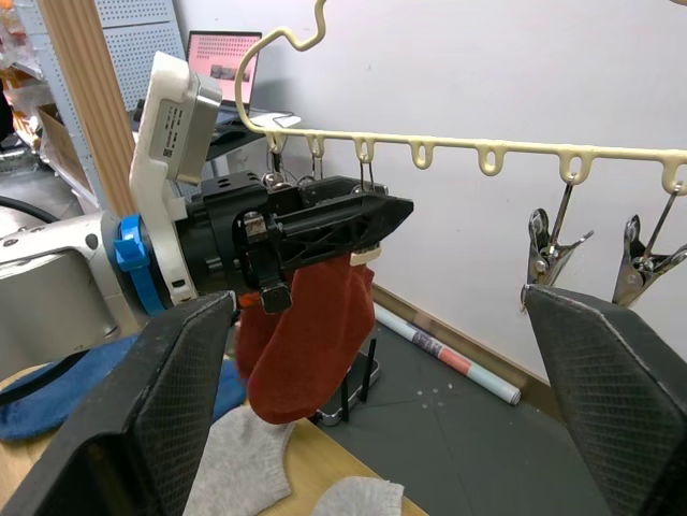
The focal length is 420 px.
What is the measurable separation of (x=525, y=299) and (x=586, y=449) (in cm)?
4.0

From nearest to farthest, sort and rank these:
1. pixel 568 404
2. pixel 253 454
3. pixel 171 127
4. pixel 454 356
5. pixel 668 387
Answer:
pixel 668 387 < pixel 568 404 < pixel 171 127 < pixel 253 454 < pixel 454 356

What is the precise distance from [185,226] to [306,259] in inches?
2.19

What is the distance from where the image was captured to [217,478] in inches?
13.36

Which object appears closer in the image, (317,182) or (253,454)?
(317,182)

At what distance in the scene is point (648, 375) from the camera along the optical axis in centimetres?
6.4

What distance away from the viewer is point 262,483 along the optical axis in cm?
33.8

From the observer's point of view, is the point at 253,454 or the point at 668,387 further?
the point at 253,454

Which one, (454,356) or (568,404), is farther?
(454,356)

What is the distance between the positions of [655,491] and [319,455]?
338mm

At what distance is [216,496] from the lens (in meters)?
0.33

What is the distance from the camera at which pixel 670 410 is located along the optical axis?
61 mm

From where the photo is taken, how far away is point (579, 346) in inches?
3.21

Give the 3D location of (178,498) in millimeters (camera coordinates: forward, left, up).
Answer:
(71, 28, -42)

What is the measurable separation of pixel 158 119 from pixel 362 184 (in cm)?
9.8

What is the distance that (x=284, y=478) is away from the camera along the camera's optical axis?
341mm

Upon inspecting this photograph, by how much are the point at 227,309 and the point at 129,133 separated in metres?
0.44

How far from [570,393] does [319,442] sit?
1.071ft

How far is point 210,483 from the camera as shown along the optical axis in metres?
0.34

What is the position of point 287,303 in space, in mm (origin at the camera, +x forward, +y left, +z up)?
(198, 27, -23)

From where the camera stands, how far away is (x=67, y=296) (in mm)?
172

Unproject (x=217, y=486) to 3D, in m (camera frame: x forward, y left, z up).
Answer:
(0.334, 0.102, -0.187)

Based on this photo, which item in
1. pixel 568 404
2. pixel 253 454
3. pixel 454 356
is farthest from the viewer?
pixel 454 356
